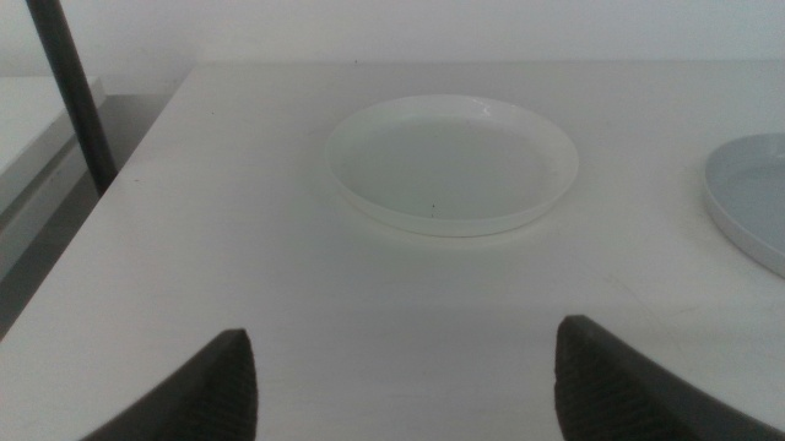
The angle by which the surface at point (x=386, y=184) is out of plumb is 89°.
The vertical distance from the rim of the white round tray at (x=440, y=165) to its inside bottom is 0.015 m.
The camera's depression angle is 36°.
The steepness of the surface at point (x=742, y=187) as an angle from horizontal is 4°.
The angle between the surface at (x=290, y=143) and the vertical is 90°.
